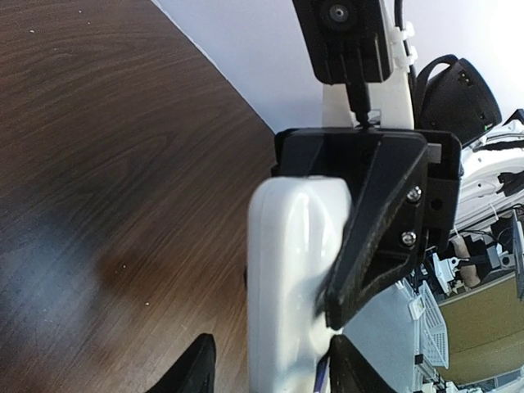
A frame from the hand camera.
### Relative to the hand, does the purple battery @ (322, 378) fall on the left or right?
Right.

